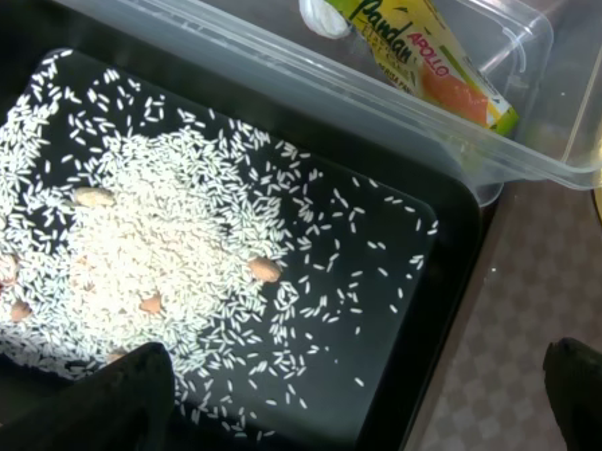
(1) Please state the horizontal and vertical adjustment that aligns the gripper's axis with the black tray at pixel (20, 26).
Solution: left 17.0 centimeters, then up 5.9 centimeters
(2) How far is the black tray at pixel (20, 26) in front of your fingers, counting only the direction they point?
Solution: about 16.7 centimeters
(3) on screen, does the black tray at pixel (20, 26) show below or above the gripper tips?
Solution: above
